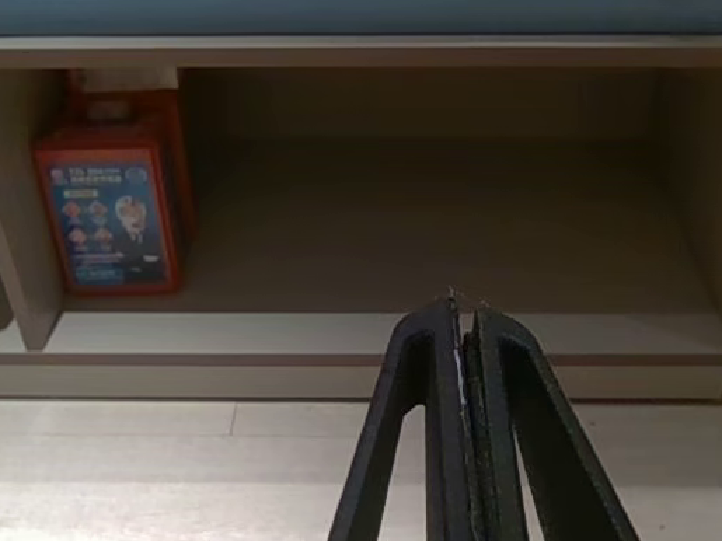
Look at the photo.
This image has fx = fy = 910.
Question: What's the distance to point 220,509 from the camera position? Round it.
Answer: Depth: 37 inches.

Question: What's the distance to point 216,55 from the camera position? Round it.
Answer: Depth: 33 inches.

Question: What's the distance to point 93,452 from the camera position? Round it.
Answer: Depth: 39 inches.

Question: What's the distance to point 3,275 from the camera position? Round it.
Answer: Depth: 38 inches.

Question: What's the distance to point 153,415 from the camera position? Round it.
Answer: Depth: 41 inches.

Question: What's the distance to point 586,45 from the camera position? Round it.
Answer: Depth: 32 inches.

